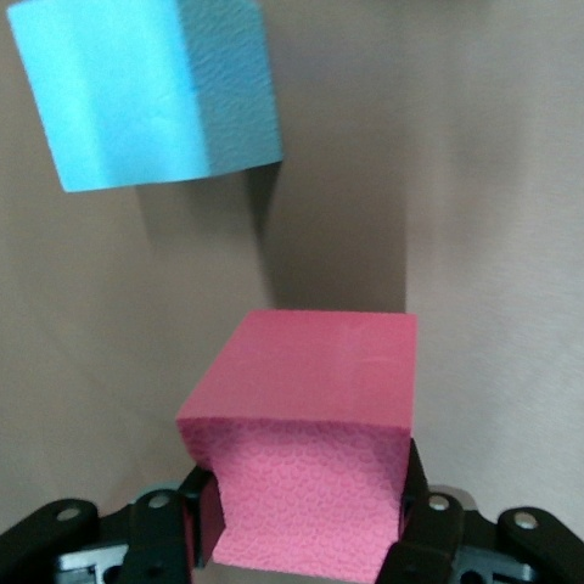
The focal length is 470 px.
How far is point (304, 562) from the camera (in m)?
0.140
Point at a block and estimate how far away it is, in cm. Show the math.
Location: (298, 416)
Opposite edges: (183, 438), (408, 449)
Size in pixels = sqrt((408 - 183)^2 + (449 - 438)^2) = 225 px
Physical size ≈ 5.9 cm
Depth = focal length * physical size / size in pixels = 470 * 5.9 / 225 = 12.3 cm
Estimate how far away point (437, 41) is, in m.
0.169
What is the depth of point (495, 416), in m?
0.218
